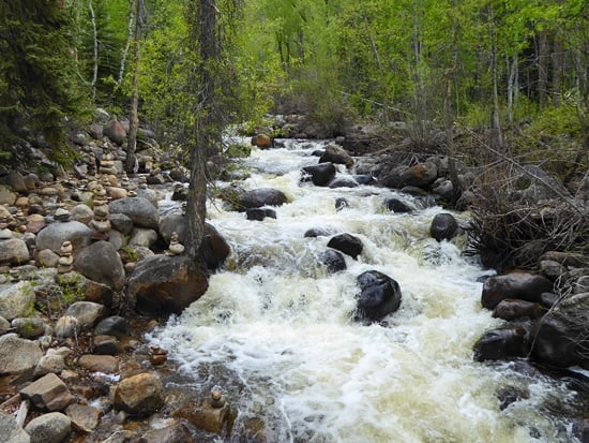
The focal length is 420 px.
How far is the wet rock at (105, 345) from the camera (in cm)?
617.2
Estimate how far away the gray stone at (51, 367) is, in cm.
540.6
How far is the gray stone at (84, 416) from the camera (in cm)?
475.0
